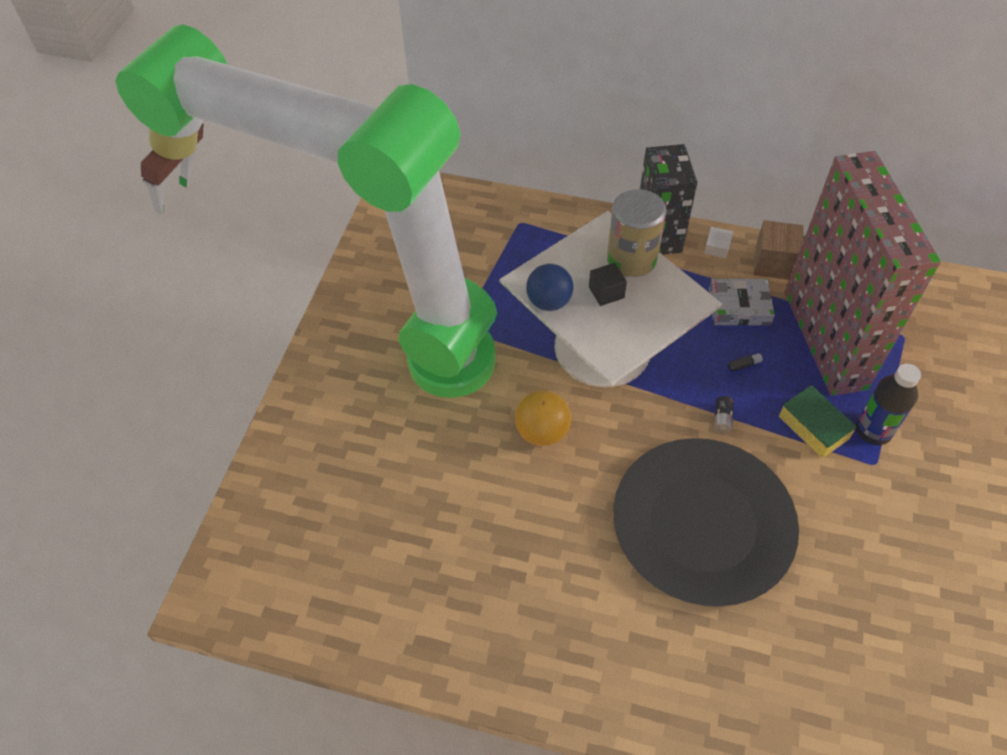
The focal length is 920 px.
Operator: Under 200 centimetres from the camera, the box located at (858, 272)? Answer yes or no.
Robot: Yes.
Operator: Which sits further from the lens, the ball located at (550, 287) or point (347, 89)?
Robot: Point (347, 89).
Operator: Point (736, 316) or point (261, 303), farther from camera?
Robot: Point (261, 303).
Operator: Is point (735, 541) farther from the camera than point (14, 489)? Answer yes or no.
Robot: No.
Operator: 300 centimetres: is the can located at (636, 231) farther than that from the camera? Answer yes or no.
Robot: No.
Operator: What's the depth to the bottle located at (889, 405)?
Robot: 126 centimetres.
